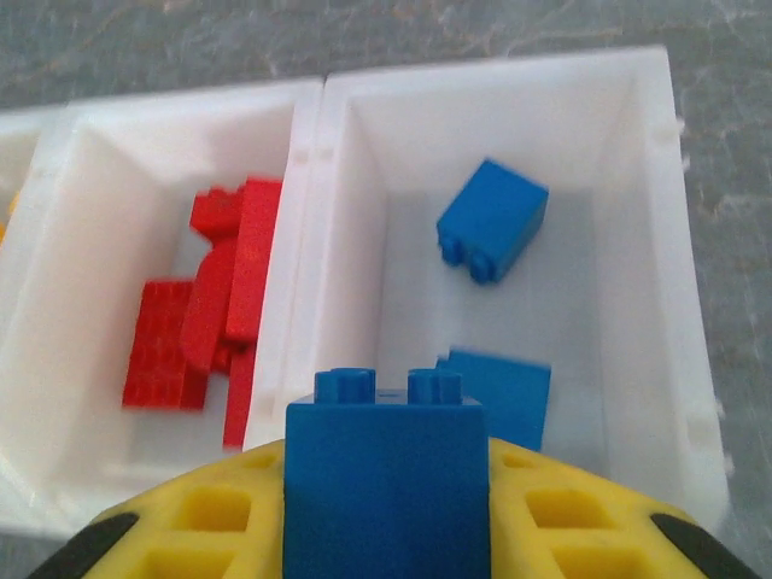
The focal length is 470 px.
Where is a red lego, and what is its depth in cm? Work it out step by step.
Position in the image: (159, 376)
Opposite edges: (164, 408), (171, 281)
Size in the image = sqrt((171 - 164)^2 + (408 - 281)^2) = 127 px
Actual size: about 6.1 cm
Depth = focal length * actual size / size in the image = 470 * 6.1 / 127 = 22.6 cm
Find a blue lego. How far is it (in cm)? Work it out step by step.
Position in the image: (387, 465)
Opposite edges: (285, 473), (487, 473)
Size in the image = 487 - 285 = 202 px
Actual size: about 3.1 cm
Depth = focal length * actual size / size in the image = 470 * 3.1 / 202 = 7.2 cm
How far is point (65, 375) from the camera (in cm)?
19.6
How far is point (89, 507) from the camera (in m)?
0.18
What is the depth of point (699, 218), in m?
0.21
